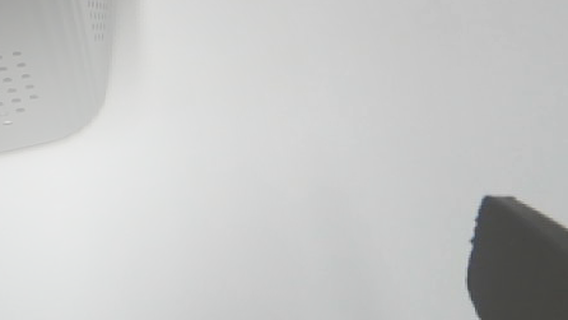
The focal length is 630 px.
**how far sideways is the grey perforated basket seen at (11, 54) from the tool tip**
My estimate is 11.6 centimetres to the left.

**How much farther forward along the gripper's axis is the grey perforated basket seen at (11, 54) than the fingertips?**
23.5 centimetres in the pointing direction.

